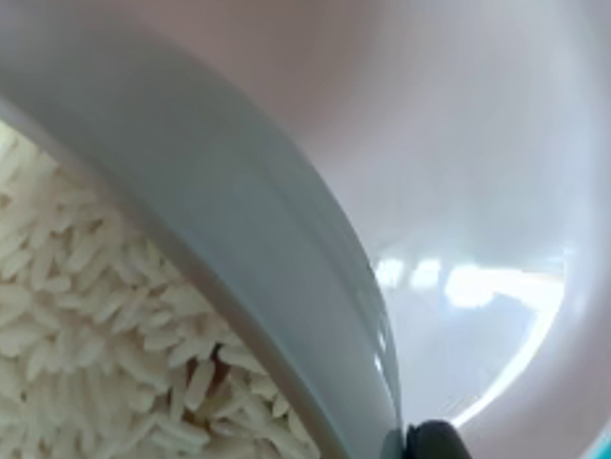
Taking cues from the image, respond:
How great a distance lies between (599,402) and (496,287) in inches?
1.26

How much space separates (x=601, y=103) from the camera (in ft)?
0.48

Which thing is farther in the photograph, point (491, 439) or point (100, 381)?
point (491, 439)

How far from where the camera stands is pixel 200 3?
0.15 meters

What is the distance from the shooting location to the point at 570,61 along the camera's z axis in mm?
143

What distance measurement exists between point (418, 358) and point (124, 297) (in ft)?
0.29

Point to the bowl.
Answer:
(161, 114)

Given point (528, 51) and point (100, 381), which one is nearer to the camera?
point (100, 381)

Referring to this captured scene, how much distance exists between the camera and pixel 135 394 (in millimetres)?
108

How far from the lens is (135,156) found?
7.0 centimetres

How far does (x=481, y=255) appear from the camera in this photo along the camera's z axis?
0.543 feet

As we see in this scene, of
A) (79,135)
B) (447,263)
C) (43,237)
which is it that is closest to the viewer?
(79,135)

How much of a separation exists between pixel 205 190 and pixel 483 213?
3.75 inches

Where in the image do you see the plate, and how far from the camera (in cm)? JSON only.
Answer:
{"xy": [423, 24], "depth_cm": 14.6}

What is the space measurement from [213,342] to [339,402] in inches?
1.35

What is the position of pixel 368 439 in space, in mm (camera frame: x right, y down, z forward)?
(6, 18, 76)

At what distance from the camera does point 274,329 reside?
2.73 inches

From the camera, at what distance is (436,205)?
0.532 feet

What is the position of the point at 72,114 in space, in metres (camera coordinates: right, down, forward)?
(-0.018, -0.009, 0.069)
